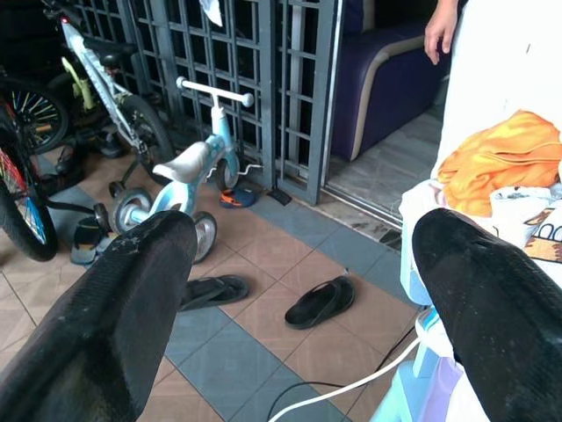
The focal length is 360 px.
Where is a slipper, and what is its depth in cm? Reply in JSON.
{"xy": [332, 296], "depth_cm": 100.0}
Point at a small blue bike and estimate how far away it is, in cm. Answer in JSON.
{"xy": [190, 169], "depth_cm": 115.1}
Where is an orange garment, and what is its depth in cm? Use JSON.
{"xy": [518, 153], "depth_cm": 32.0}
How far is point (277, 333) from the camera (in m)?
0.969
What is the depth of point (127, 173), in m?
1.352
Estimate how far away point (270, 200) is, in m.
1.380
